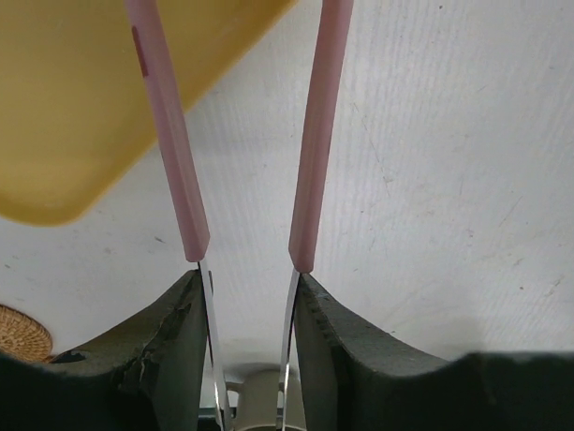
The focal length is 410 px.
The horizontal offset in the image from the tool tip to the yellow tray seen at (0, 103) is 11.1 centimetres to the left.
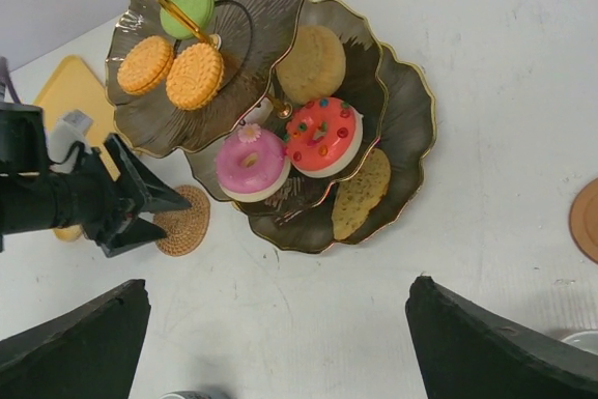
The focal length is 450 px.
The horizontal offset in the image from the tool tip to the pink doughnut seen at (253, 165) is 2.2 centimetres to the left.
